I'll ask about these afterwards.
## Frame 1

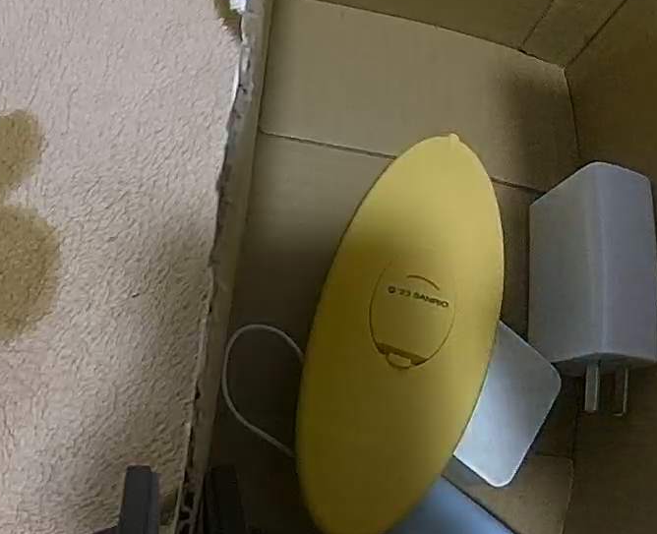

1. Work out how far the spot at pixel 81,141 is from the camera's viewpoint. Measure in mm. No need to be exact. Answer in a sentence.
Its depth is about 201mm.
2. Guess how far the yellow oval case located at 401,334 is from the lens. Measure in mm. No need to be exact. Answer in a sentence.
That's 163mm.
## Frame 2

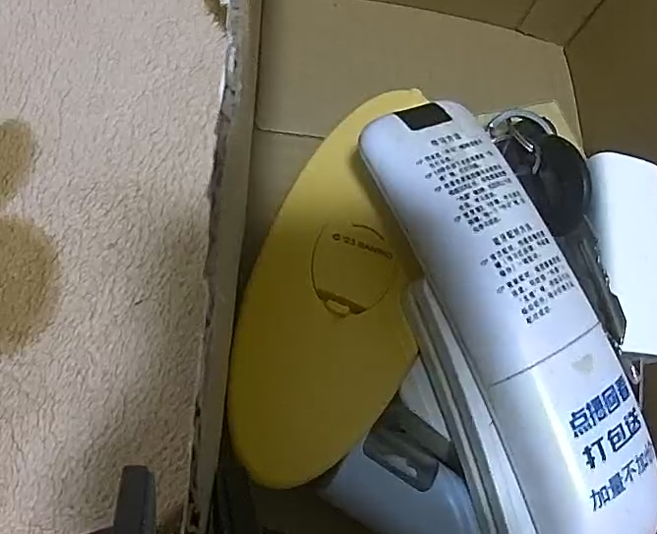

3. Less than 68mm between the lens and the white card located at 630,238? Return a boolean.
false
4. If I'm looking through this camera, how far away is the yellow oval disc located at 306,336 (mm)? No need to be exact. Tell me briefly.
Looks like 161mm.
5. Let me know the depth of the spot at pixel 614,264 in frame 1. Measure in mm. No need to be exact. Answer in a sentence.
It's 171mm away.
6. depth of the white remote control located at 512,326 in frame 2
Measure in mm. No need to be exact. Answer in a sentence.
That's 143mm.
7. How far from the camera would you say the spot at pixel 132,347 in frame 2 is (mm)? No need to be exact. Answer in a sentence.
It's roughly 178mm from the lens.
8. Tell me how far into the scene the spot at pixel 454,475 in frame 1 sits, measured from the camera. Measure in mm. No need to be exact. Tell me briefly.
187mm or so.
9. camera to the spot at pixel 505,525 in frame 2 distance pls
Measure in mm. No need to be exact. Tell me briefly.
About 145mm.
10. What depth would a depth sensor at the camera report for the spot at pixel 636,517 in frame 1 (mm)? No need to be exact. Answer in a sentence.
That's 161mm.
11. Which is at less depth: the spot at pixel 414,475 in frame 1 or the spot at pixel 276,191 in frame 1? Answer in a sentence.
Pretty sure it's the spot at pixel 414,475 in frame 1.
